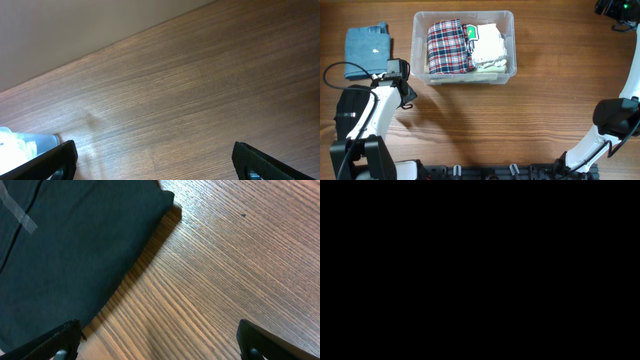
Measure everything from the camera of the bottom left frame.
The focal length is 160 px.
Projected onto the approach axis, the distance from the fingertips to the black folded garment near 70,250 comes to 105 millimeters.
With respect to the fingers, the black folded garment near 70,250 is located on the left.
